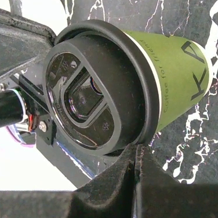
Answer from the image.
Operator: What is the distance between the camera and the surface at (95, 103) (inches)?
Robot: 5.9 inches
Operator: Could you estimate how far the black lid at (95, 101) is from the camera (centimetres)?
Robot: 15.1 centimetres
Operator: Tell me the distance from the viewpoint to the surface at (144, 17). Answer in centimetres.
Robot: 25.5 centimetres
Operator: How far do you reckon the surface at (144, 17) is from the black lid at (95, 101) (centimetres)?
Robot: 14.3 centimetres
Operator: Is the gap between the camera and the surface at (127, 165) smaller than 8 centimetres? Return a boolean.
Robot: False
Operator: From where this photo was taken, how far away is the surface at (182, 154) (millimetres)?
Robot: 261 millimetres
